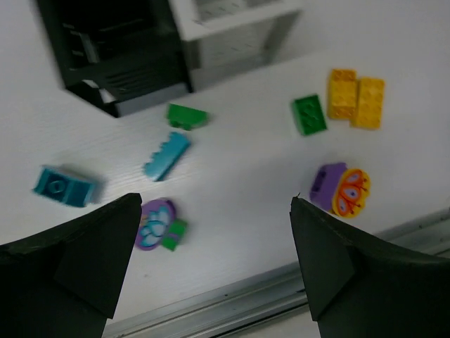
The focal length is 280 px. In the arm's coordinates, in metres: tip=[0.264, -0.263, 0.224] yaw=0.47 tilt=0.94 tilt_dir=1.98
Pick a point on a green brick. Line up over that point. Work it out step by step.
Green brick: at (308, 114)
Spot straight below the gripper: (208, 193)
Gap right in the picture ≈ 0.123 m
Gap up in the picture ≈ 0.099 m
Picture right, in the arm's axes = (cos(yaw), sin(yaw)) = (cos(0.47), sin(0.47)) = (0.892, 0.453)
Picture up, in the arm's axes = (-sin(yaw), cos(yaw)) = (-0.453, 0.892)
Move = gap right · picture right + gap up · picture up = 0.123 · (0.892, 0.453) + 0.099 · (-0.453, 0.892) = (0.065, 0.144) m
Target = tip + move = (0.264, -0.263) + (0.065, 0.144) = (0.329, -0.119) m
Distance to move = √(0.065² + 0.144²) = 0.158 m
Lined up before the move (within 0.02 m)? 0.158 ≥ 0.02, so no
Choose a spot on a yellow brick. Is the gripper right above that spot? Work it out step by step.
Yellow brick: at (342, 79)
Spot straight below the gripper: (208, 193)
Gap right in the picture ≈ 0.170 m
Gap up in the picture ≈ 0.146 m
Picture right, in the arm's axes = (cos(yaw), sin(yaw)) = (cos(0.47), sin(0.47)) = (0.892, 0.453)
Picture up, in the arm's axes = (-sin(yaw), cos(yaw)) = (-0.453, 0.892)
Move = gap right · picture right + gap up · picture up = 0.170 · (0.892, 0.453) + 0.146 · (-0.453, 0.892) = (0.086, 0.207) m
Target = tip + move = (0.264, -0.263) + (0.086, 0.207) = (0.350, -0.056) m
Distance to move = √(0.086² + 0.207²) = 0.224 m
Lined up (within 0.02 m)? 0.224 ≥ 0.02, so no
